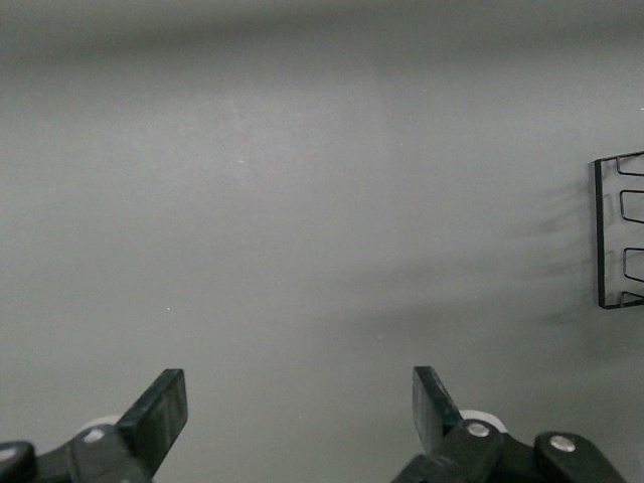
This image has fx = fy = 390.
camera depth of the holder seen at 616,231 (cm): 58.0
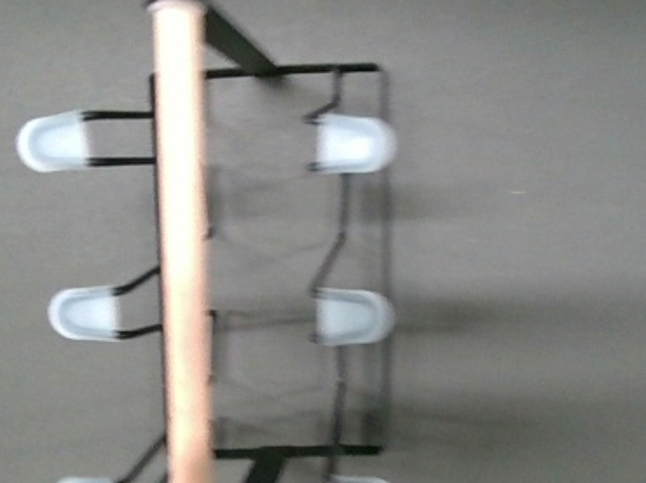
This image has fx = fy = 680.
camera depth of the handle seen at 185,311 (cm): 22.7
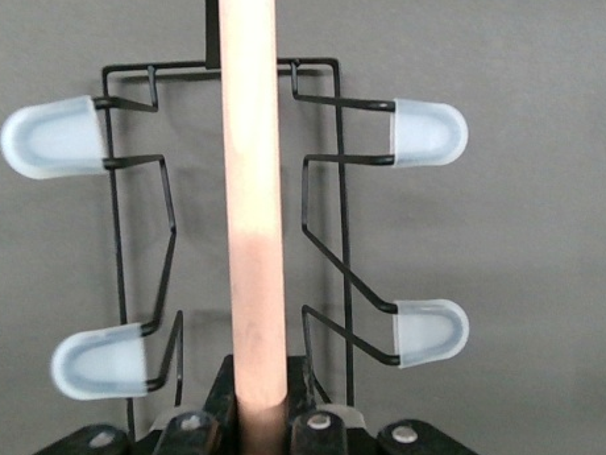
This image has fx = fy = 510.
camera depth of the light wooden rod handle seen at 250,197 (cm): 12.0
